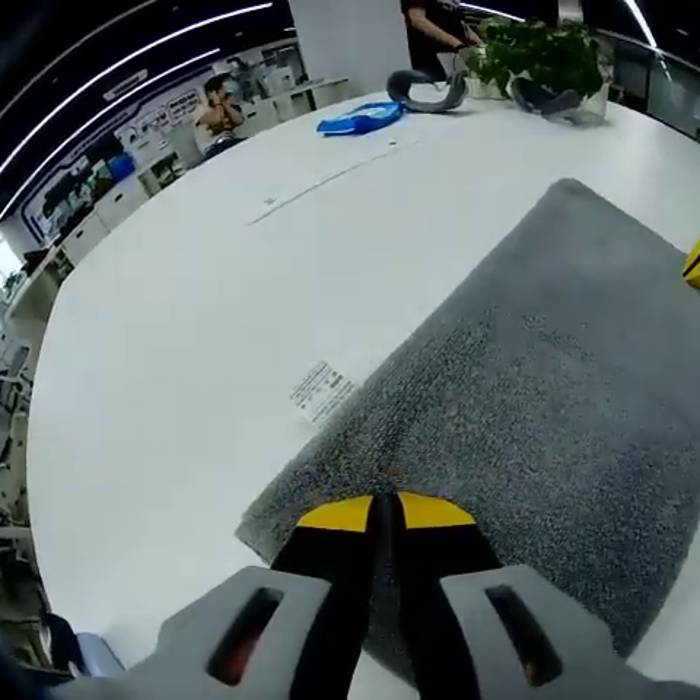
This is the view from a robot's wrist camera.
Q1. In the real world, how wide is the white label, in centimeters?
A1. Maybe 2.5 centimetres.

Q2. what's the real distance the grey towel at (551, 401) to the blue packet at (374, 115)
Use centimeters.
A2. Close to 57.3 centimetres.

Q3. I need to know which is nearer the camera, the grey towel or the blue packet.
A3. Looks like the grey towel.

